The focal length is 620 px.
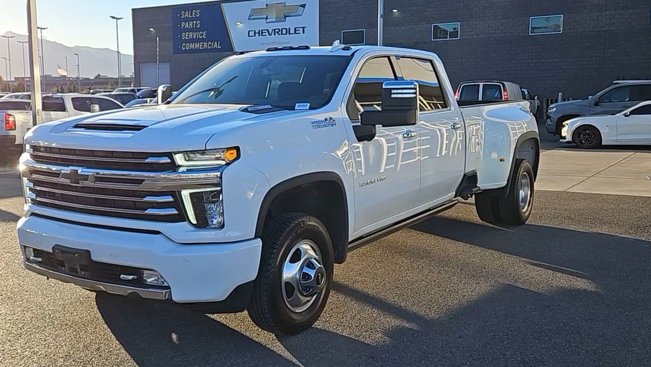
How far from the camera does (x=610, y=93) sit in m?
19.8

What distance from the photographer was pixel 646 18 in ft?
86.9

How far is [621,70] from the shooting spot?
27.5 metres

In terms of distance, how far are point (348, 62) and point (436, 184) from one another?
1.53 meters

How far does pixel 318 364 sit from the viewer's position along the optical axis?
3801mm

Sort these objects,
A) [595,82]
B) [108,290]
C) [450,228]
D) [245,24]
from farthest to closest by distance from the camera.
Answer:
[245,24] → [595,82] → [450,228] → [108,290]

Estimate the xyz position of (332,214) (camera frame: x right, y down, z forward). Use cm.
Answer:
(5, 23, 458)

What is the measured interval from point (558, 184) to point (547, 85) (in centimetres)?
1971

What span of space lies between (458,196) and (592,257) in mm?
1415

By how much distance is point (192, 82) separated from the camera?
573cm

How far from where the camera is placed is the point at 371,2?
32950mm

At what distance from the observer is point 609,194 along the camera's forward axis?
32.3 feet

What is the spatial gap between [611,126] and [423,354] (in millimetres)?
15918

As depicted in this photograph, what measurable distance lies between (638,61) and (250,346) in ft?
90.4

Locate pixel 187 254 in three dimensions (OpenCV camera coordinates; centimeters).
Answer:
(-78, 39, 348)

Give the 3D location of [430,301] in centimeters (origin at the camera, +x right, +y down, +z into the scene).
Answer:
(82, 92, 491)

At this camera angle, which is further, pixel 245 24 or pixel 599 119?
pixel 245 24

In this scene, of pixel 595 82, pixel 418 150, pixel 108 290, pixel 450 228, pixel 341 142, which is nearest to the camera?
pixel 108 290

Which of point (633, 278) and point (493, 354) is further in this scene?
point (633, 278)

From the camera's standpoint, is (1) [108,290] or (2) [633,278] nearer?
(1) [108,290]

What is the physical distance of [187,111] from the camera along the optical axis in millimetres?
4360

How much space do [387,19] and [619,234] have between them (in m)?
27.4

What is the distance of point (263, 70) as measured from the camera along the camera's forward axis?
5221mm
